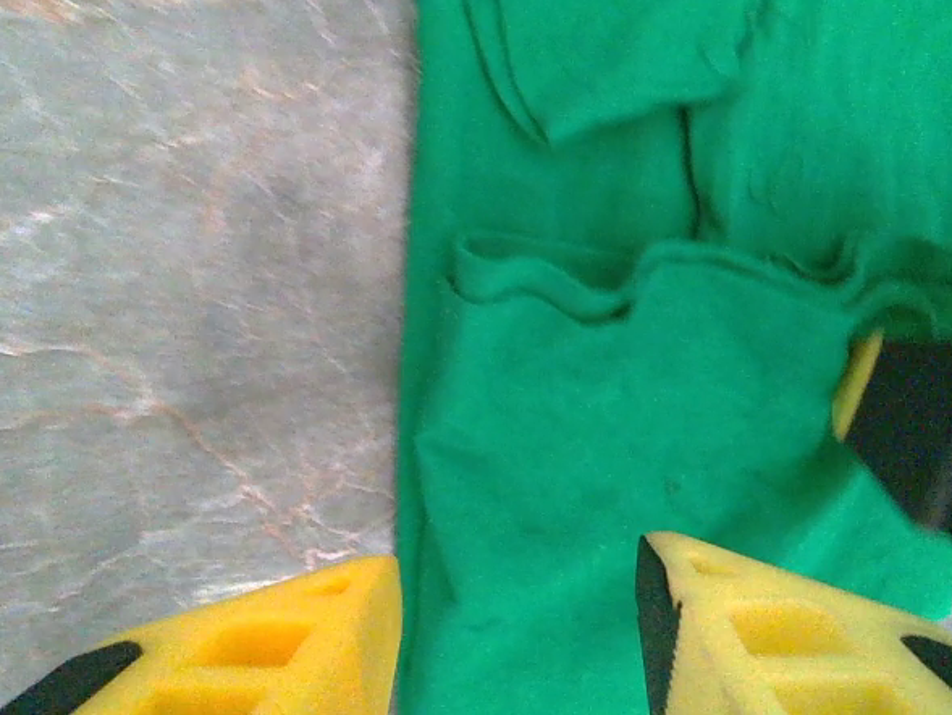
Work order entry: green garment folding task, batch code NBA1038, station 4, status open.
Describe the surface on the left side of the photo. It is a grey, stone-like surface with pale and rusty-orange veins.
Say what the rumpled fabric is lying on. A grey veined surface
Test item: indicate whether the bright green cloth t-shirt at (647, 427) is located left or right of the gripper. right
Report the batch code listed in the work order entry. The batch code is NBA1038.
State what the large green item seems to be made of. It seems to be made of soft, woven or knitted cloth.
